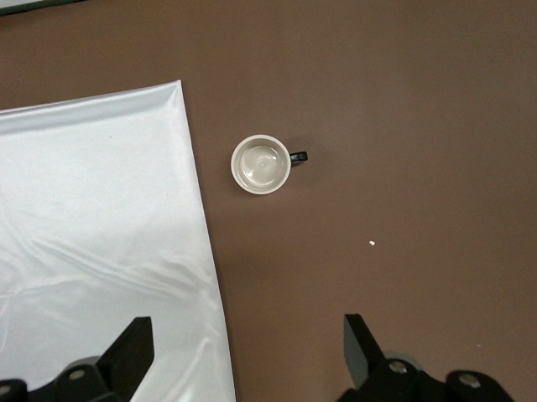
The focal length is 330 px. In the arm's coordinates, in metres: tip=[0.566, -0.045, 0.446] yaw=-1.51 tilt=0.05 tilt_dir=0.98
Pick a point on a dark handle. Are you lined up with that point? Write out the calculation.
Dark handle: pixel (299, 157)
Spot straight below the gripper: (271, 213)
Error right in the picture ≈ 0.048 m
Error up in the picture ≈ 0.100 m
Picture right, in the arm's axes = (cos(yaw), sin(yaw)) = (cos(-1.51), sin(-1.51)) = (0.061, -0.998)
Picture up, in the arm's axes = (-sin(yaw), cos(yaw)) = (0.998, 0.061)
Move = error right · picture right + error up · picture up = 0.048 · (0.061, -0.998) + 0.100 · (0.998, 0.061) = (0.103, -0.042) m
Goal = tip + move = (0.566, -0.045) + (0.103, -0.042) = (0.669, -0.087) m
Distance to move = √(0.103² + (-0.042)²) = 0.111 m
Lined up (within 0.02 m)? 0.111 ≥ 0.02, so no
